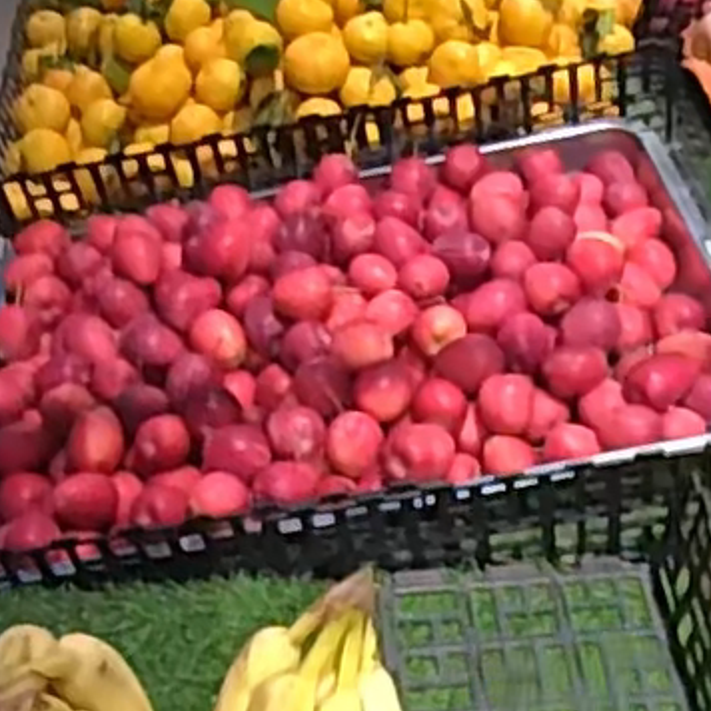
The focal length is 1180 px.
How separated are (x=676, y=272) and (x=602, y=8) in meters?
0.42

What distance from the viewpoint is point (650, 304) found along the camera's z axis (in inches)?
35.71

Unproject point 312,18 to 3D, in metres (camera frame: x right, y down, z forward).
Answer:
(-0.039, -0.309, 1.077)

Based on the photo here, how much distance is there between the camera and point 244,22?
3.692 feet

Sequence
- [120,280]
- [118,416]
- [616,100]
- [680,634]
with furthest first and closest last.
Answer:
[616,100], [120,280], [118,416], [680,634]

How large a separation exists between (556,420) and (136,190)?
46.3 cm

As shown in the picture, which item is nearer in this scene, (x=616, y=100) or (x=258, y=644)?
(x=258, y=644)

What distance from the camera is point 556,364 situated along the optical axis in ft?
2.77

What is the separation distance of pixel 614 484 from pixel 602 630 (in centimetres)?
9.4

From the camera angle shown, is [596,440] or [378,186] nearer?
[596,440]

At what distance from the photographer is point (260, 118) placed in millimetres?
1094

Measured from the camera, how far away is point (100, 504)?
841mm

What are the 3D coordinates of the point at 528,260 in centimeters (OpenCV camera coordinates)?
(13.6, -7.5, 92.5)

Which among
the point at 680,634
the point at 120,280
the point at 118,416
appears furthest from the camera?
the point at 120,280

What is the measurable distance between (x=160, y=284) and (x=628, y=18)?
0.61 m

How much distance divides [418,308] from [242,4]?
0.42 m

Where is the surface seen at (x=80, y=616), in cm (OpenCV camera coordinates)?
(-17.8, 16.8, 76.4)

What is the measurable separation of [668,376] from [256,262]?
35.1cm

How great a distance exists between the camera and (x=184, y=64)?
3.626 feet

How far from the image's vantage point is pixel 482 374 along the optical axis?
843 millimetres

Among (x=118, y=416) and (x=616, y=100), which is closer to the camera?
(x=118, y=416)

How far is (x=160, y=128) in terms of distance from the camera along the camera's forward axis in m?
1.10

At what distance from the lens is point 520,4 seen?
45.10 inches
